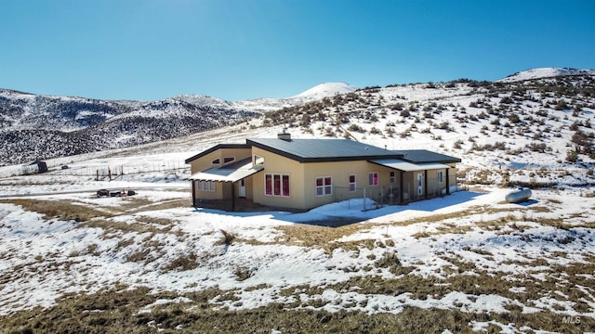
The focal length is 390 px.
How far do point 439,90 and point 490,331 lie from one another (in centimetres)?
7155

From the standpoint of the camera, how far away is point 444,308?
30.2 feet

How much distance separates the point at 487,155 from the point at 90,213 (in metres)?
33.7

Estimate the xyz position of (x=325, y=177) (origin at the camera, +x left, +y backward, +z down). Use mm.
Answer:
(-1598, -22016, 603)

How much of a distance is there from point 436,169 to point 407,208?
582 cm

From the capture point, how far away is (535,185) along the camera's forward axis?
2820 cm

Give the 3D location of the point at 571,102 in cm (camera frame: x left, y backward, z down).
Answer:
(-3728, -5319, -880)

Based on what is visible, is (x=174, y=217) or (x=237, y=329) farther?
(x=174, y=217)

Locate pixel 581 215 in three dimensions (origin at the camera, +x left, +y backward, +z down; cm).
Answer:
(-1220, -1678, 210)

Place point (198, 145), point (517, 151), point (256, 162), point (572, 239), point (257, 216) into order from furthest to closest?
point (198, 145) → point (517, 151) → point (256, 162) → point (257, 216) → point (572, 239)

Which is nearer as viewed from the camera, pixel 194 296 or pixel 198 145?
pixel 194 296

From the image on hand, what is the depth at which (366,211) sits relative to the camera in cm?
2047

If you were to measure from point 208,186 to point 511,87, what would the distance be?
60045 millimetres

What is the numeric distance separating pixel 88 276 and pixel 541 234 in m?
16.6

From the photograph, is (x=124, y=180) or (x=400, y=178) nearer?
(x=400, y=178)

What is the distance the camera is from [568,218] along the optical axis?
16.4m

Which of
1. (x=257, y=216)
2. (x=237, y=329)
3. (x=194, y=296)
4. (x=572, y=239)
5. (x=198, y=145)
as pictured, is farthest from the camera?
(x=198, y=145)

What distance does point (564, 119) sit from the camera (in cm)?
4697

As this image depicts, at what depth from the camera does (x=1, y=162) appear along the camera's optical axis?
7300 centimetres

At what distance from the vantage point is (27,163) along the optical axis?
63250mm

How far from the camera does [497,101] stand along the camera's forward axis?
5741 centimetres

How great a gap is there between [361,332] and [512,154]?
34.2 meters

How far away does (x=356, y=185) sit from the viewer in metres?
23.7
